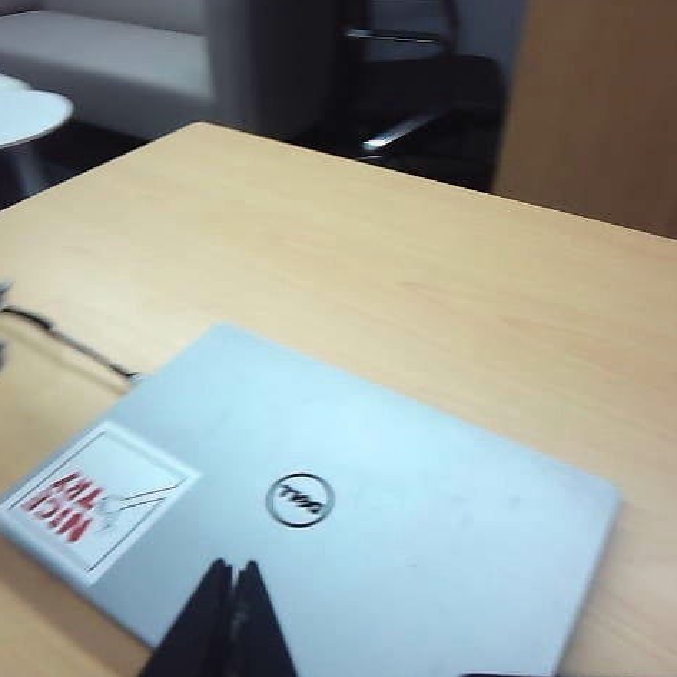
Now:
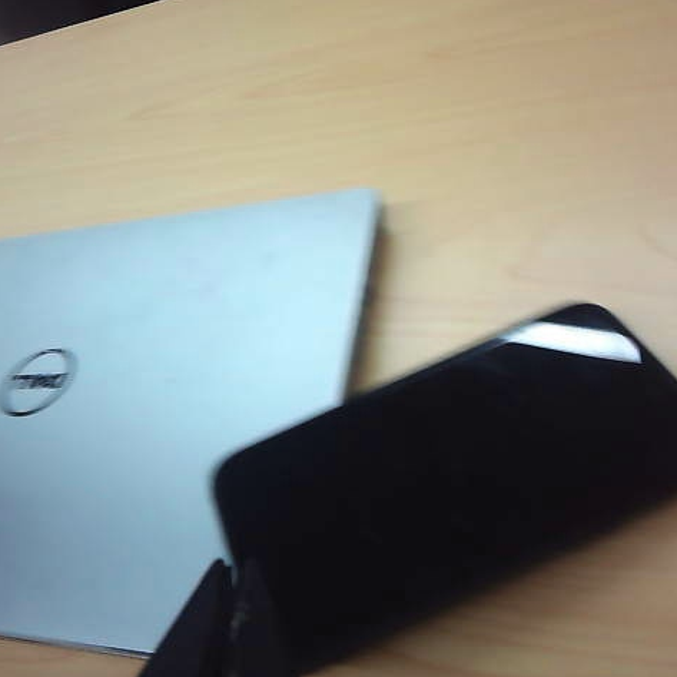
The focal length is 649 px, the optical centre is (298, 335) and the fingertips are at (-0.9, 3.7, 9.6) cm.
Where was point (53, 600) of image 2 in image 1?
out of view
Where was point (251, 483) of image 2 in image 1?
out of view
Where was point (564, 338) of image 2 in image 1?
out of view
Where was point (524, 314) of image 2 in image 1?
out of view
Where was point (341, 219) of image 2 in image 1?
[586, 503]
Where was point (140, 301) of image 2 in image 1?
[398, 477]
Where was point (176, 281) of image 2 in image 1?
[433, 478]
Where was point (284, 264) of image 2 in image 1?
[529, 516]
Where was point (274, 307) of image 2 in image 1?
[514, 551]
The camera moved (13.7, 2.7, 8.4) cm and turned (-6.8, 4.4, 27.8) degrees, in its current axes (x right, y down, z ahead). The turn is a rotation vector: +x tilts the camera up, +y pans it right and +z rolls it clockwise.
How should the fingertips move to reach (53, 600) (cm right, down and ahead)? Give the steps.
In image 1: out of view, so can't triangulate
Depth by eye ≈ 24.6 cm
Right of the camera = (x - centre x) * depth / focal length = (53 - 298) * 24.6 / 649 = -9.3 cm
Down from the camera = (y - centre y) * depth / focal length = (600 - 335) * 24.6 / 649 = 10.0 cm
Offset = (right, down, depth) - fingertips = (-9.3, 10.0, 24.6) - (-0.9, 3.7, 9.6) = (-8.4, 6.3, 15.0) cm
If I closed now, would that point be between the fingertips? no
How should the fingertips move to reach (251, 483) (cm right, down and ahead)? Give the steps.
In image 1: out of view, so can't triangulate
Depth by eye ≈ 23.2 cm
Right of the camera = (x - centre x) * depth / focal length = (251 - 298) * 23.2 / 649 = -1.7 cm
Down from the camera = (y - centre y) * depth / focal length = (483 - 335) * 23.2 / 649 = 5.3 cm
Offset = (right, down, depth) - fingertips = (-1.7, 5.3, 23.2) - (-0.9, 3.7, 9.6) = (-0.8, 1.6, 13.6) cm
If I closed now, would that point be between the fingertips? no
